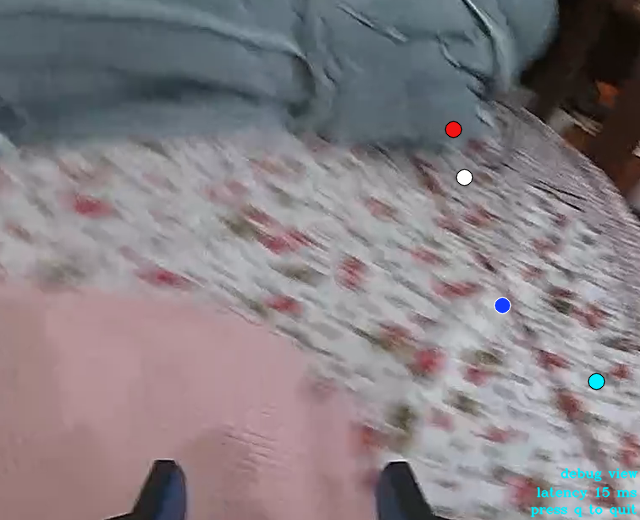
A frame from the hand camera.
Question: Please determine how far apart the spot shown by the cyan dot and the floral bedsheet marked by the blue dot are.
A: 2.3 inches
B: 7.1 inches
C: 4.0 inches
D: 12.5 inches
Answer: C: 4.0 inches

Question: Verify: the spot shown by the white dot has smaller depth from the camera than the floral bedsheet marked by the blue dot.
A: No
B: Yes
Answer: A: No

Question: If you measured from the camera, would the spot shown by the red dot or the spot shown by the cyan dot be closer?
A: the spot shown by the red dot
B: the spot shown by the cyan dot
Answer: B: the spot shown by the cyan dot

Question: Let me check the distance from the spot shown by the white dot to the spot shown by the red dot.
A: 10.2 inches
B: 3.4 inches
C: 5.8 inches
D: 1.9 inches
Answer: B: 3.4 inches

